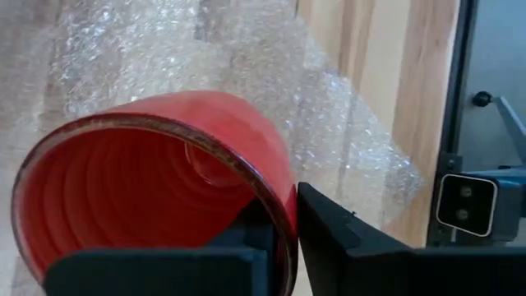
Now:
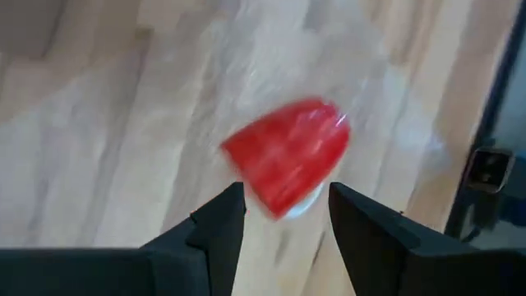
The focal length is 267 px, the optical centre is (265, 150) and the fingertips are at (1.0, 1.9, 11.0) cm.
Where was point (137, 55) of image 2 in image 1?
out of view
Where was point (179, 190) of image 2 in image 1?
out of view
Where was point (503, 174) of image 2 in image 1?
[489, 212]
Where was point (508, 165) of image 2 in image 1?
[493, 198]
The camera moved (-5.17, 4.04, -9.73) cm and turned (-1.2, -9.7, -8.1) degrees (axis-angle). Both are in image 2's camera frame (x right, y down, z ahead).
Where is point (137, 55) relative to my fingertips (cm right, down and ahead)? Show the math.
Match in image 1: out of view, so can't triangulate
Depth ~ 29.3 cm
Right of the camera = (x - centre x) * depth / focal length = (137 - 265) * 29.3 / 267 = -14.0 cm
Down from the camera = (y - centre y) * depth / focal length = (55 - 150) * 29.3 / 267 = -10.4 cm
Offset = (right, down, depth) - fingertips = (-14.0, -10.4, 29.3) - (1.0, 1.9, 11.0) = (-15.0, -12.3, 18.3) cm
Is that point where the fingertips would close? no
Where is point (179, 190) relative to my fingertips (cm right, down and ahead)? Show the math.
Match in image 1: out of view, so can't triangulate
Depth ~ 30.3 cm
Right of the camera = (x - centre x) * depth / focal length = (179 - 265) * 30.3 / 267 = -9.8 cm
Down from the camera = (y - centre y) * depth / focal length = (190 - 150) * 30.3 / 267 = 4.5 cm
Offset = (right, down, depth) - fingertips = (-9.8, 4.5, 30.3) - (1.0, 1.9, 11.0) = (-10.8, 2.6, 19.3) cm
Is that point where the fingertips would close? no
